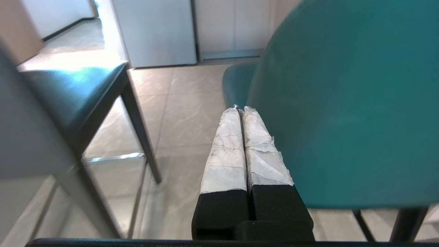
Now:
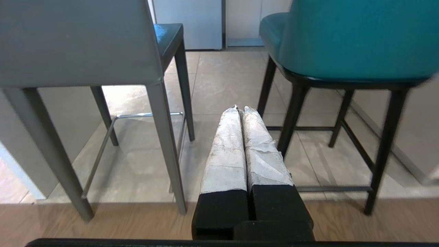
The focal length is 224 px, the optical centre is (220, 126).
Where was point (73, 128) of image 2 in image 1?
[13, 182]
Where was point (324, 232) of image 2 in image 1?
out of view
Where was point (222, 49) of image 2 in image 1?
[197, 63]
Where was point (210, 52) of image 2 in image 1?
[184, 67]
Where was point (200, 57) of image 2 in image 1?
[173, 74]
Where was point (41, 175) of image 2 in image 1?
out of view
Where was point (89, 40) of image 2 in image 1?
out of view
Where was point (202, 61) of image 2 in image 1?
[175, 79]
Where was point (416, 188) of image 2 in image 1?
hidden
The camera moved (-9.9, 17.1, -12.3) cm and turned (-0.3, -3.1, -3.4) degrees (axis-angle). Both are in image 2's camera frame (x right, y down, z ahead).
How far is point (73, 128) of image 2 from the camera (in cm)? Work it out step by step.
In image 1: (13, 182)
Lens distortion: small
Without the rotation = (13, 182) rotated by (0.3, 3.1, 3.4) degrees = (32, 167)
Disparity in x = 32 - 73 = -41 px
Pixels from centre = 32 - 220 = -188 px
Depth = (focal length * move right - pixels from centre * move ahead) / disparity = (224 * (-9.9) - (-188) * (-12.3)) / (-41) = (-2217.6 - 2312.4) / (-41) = -4530 / (-41) = 110.5 cm
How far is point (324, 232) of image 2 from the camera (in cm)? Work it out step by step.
In image 1: out of view, so can't triangulate
Depth by eye: about 80.3 cm
